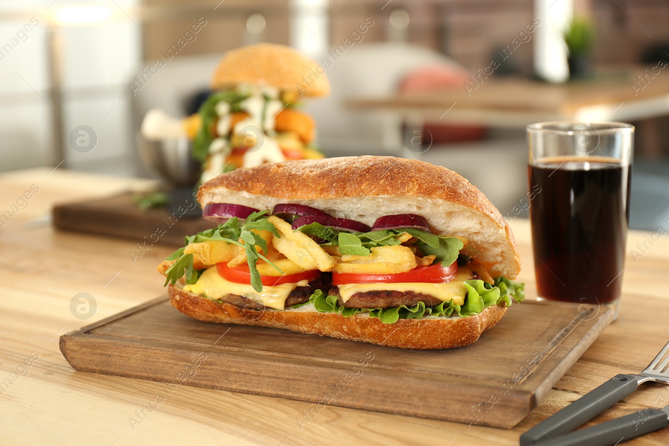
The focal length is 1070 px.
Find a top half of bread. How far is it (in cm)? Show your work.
Position in the image: (377, 197)
Endpoints: (209, 180), (508, 226)
Span in pixels = sqrt((508 - 209)^2 + (226 - 180)^2) = 303 px
Actual span: about 17.6 cm
Depth = focal length * actual span / span in pixels = 1070 * 17.6 / 303 = 62.2 cm
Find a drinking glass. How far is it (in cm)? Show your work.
Position in the image: (579, 208)
Endpoints: (579, 123), (580, 302)
Span in pixels = sqrt((580 - 579)^2 + (302 - 123)^2) = 179 px
Actual span: about 11.4 cm
Depth = focal length * actual span / span in pixels = 1070 * 11.4 / 179 = 68.1 cm
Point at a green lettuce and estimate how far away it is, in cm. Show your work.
Position in the image: (420, 310)
Endpoints: (293, 306), (524, 294)
Span in pixels = sqrt((524 - 293)^2 + (306 - 294)^2) = 231 px
Actual span: about 13.3 cm
Depth = focal length * actual span / span in pixels = 1070 * 13.3 / 231 = 61.6 cm
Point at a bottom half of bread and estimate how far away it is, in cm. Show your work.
Position in the image: (344, 325)
Endpoints: (170, 301), (494, 325)
Span in pixels = sqrt((494 - 170)^2 + (325 - 301)^2) = 325 px
Actual span: about 18.8 cm
Depth = focal length * actual span / span in pixels = 1070 * 18.8 / 325 = 61.9 cm
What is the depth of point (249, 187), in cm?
65.3
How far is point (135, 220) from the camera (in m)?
0.954
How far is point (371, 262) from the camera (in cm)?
61.6
